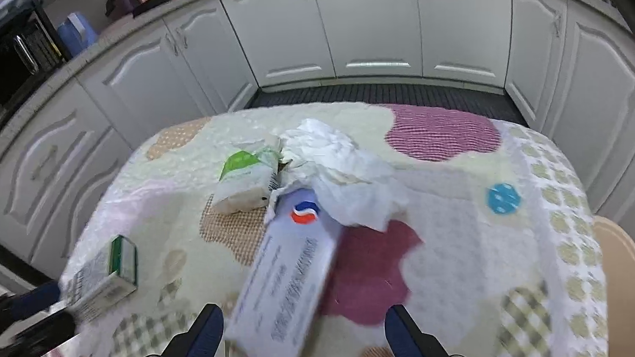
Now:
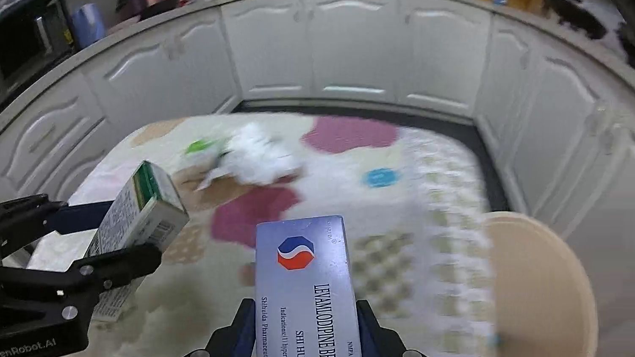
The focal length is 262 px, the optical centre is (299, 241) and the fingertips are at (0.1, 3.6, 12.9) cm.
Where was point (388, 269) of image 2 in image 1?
[531, 334]
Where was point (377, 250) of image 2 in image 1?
[518, 308]
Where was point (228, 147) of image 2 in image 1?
[288, 155]
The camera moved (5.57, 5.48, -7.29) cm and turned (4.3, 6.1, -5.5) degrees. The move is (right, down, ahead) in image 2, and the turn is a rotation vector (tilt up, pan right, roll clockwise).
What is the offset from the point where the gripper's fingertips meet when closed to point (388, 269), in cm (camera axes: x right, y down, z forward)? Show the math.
In image 1: (531, 334)
Lens distortion: too large to triangulate
Estimated depth ≈ 18.2 cm
Right of the camera ≈ 6.4 cm
Down from the camera ≈ 2.1 cm
Offset = (right, down, depth) - fingertips = (6.4, 2.1, 18.2) - (0.1, 3.6, 12.9) = (6.3, -1.5, 5.3) cm
Would closing now pinch that exact spot? no
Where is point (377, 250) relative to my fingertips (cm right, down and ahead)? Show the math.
In image 1: (518, 308)
Lens distortion: too large to triangulate
Estimated depth ≈ 19.3 cm
Right of the camera ≈ 5.9 cm
Down from the camera ≈ 0.7 cm
Offset = (right, down, depth) - fingertips = (5.9, 0.7, 19.3) - (0.1, 3.6, 12.9) = (5.8, -2.9, 6.4) cm
Would closing now pinch that exact spot? no
